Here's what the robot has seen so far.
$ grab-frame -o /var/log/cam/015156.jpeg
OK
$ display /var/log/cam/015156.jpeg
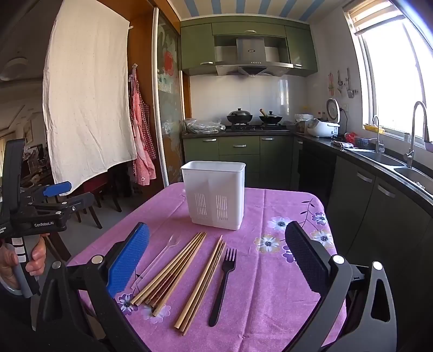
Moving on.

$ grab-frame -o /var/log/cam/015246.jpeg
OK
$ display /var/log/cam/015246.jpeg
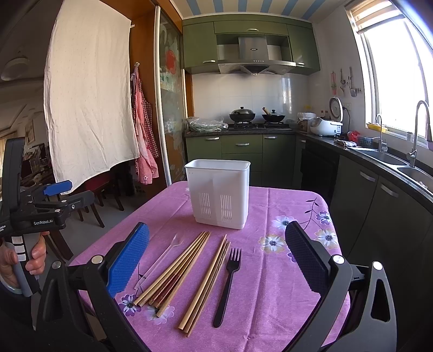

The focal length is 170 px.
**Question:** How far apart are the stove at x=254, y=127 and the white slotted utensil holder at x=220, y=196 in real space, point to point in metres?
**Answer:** Around 1.71 m

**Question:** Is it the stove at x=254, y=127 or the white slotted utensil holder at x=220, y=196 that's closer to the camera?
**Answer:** The white slotted utensil holder

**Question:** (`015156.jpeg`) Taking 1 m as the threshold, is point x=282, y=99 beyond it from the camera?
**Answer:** Yes

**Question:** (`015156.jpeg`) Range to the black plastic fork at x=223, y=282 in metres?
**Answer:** Around 0.26 m

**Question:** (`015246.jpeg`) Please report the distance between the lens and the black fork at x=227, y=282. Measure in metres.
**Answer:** Around 0.26 m

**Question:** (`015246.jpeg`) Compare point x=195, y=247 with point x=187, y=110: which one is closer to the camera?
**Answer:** Point x=195, y=247

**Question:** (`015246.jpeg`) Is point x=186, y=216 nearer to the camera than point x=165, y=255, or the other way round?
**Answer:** Point x=165, y=255

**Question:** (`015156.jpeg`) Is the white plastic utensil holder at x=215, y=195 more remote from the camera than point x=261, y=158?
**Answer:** No

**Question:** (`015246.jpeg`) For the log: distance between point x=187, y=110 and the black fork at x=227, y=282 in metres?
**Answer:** Around 2.13 m

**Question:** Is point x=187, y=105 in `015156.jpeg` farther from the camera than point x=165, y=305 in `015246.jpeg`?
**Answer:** Yes

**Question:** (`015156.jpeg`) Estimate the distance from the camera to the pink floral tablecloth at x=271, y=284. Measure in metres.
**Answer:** Around 0.24 m

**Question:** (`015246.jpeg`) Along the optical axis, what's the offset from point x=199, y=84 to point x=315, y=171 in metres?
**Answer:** Around -0.86 m

